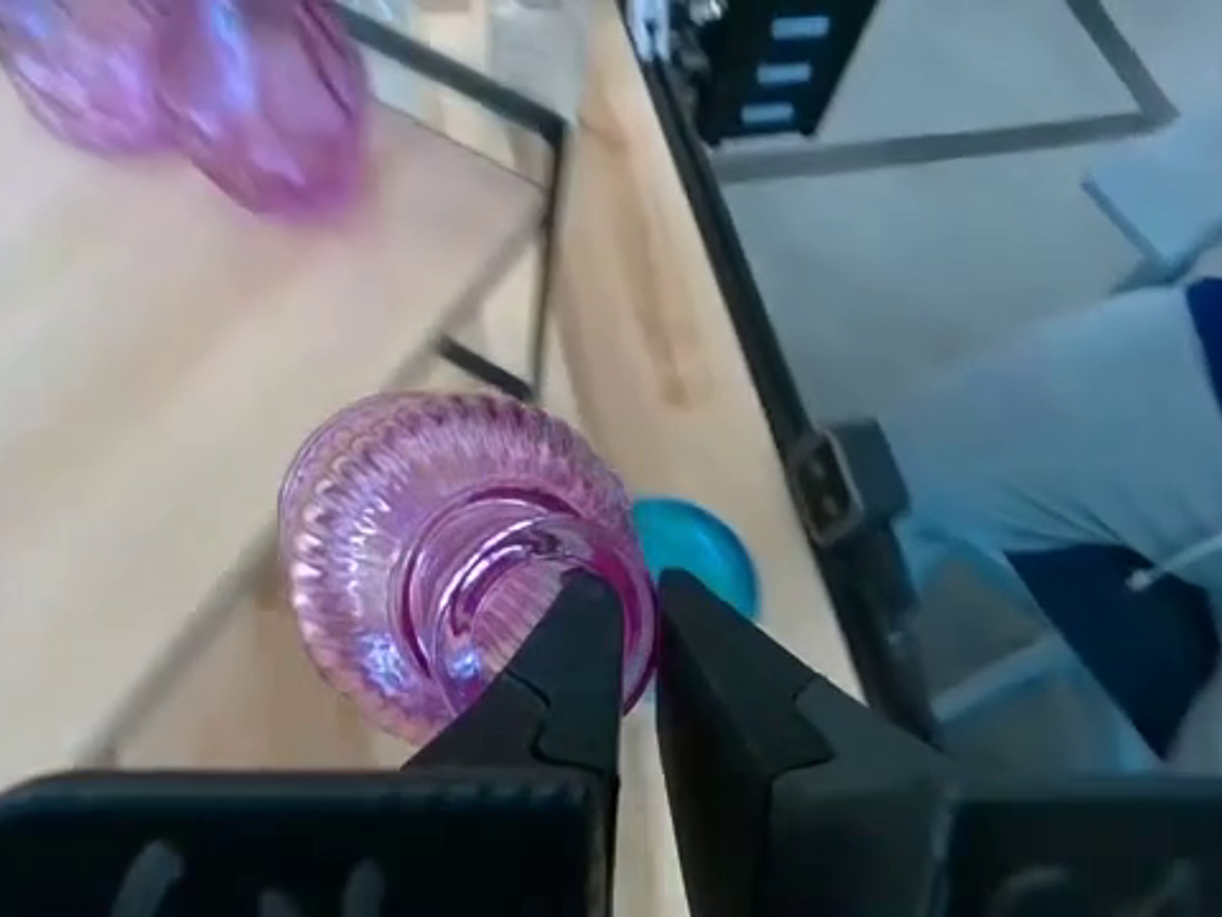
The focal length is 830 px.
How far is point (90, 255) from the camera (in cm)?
26.2
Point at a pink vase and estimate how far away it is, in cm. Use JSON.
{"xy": [266, 87], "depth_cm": 23.5}
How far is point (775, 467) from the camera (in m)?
0.414
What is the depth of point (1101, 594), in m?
0.678
